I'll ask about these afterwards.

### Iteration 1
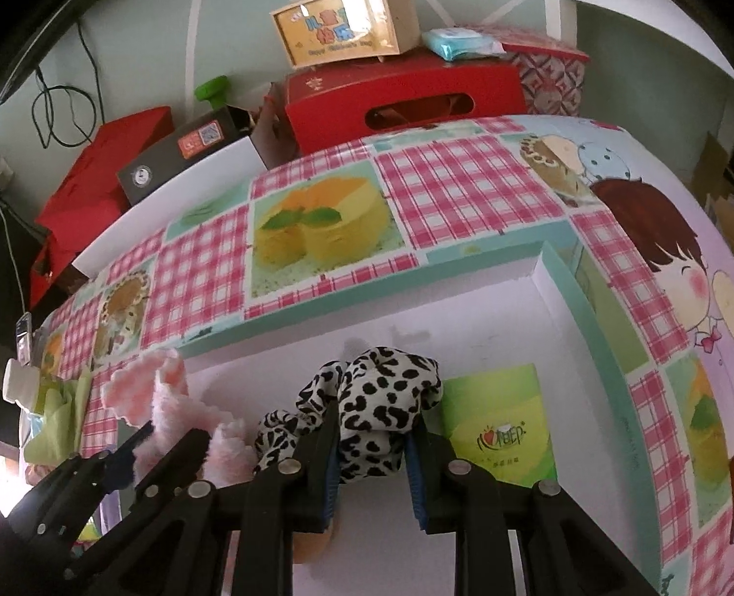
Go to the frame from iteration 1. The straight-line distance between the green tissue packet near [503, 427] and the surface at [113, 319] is 0.373 meters.

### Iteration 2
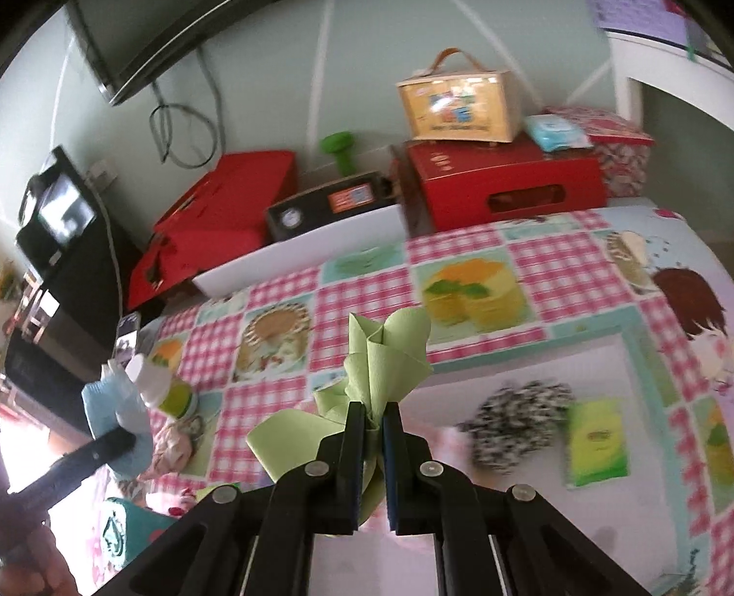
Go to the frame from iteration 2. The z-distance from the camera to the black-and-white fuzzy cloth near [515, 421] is 0.181 meters.

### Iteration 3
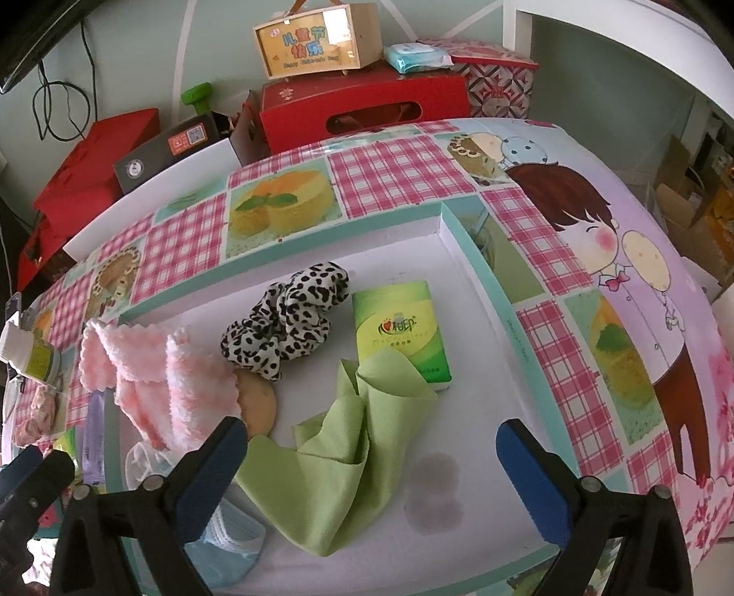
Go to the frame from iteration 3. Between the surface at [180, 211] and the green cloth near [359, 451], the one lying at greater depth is the surface at [180, 211].
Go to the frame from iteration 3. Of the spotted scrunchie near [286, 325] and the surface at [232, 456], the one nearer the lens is the surface at [232, 456].

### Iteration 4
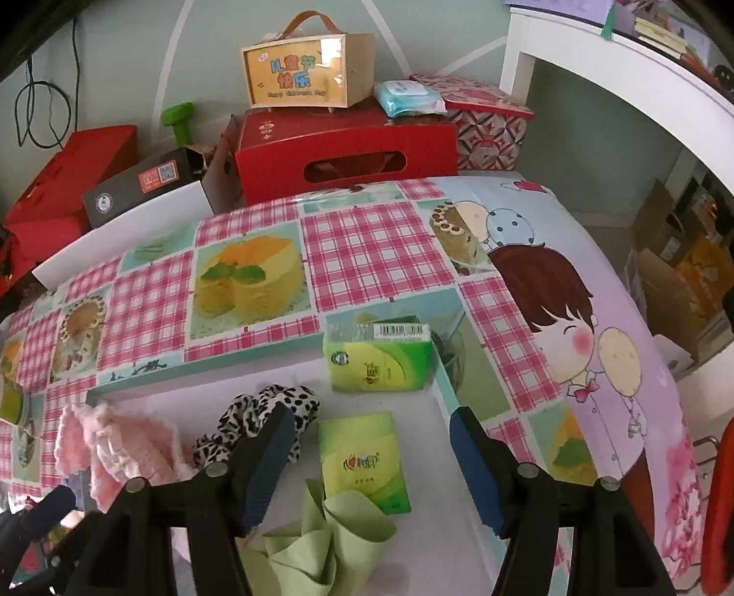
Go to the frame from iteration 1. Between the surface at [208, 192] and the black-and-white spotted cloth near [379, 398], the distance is 0.361 meters.
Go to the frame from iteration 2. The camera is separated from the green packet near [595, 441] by 0.146 meters.
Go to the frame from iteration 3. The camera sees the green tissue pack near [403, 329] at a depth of 0.160 meters.
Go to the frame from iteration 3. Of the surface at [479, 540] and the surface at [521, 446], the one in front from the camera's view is the surface at [521, 446].
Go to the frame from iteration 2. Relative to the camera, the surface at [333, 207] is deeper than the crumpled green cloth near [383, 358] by 0.317 meters.
